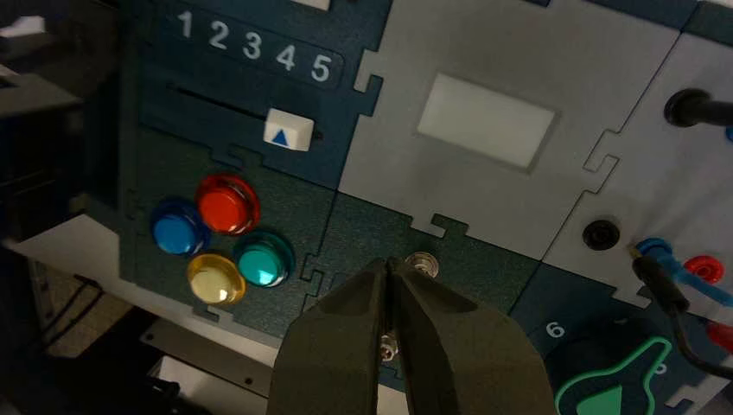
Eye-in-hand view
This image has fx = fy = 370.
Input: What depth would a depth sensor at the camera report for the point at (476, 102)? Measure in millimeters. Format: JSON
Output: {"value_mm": 149}
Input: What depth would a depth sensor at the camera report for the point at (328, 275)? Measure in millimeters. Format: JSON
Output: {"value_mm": 193}
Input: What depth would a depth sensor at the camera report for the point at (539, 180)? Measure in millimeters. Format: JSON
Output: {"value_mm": 155}
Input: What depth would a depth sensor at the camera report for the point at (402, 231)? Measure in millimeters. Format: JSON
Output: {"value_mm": 176}
